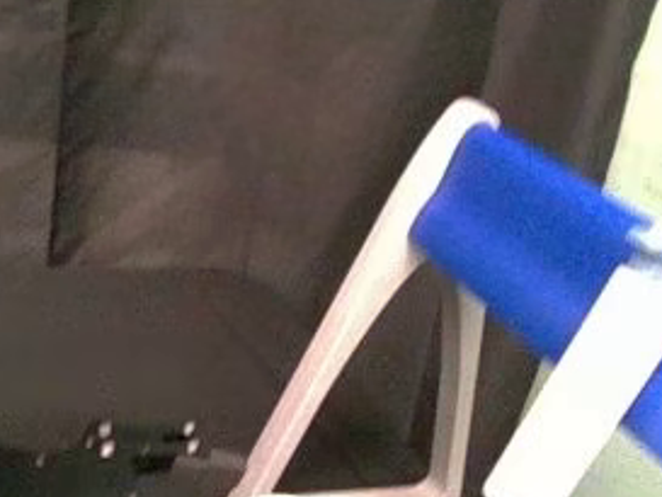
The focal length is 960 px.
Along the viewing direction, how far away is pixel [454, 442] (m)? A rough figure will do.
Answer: 0.61 metres
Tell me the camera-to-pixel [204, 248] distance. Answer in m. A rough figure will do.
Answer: 0.88 metres
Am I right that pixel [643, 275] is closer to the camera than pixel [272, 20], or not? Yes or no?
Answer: yes
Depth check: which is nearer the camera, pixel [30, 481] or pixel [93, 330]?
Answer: pixel [30, 481]
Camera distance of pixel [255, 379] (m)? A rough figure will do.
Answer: 0.74 metres
